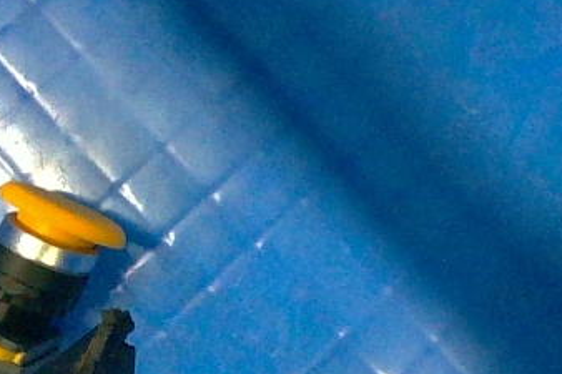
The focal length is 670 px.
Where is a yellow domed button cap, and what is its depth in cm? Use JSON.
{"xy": [47, 213], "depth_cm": 18.5}
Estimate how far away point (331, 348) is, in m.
0.222
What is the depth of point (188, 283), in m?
0.219
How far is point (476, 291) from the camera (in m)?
0.226
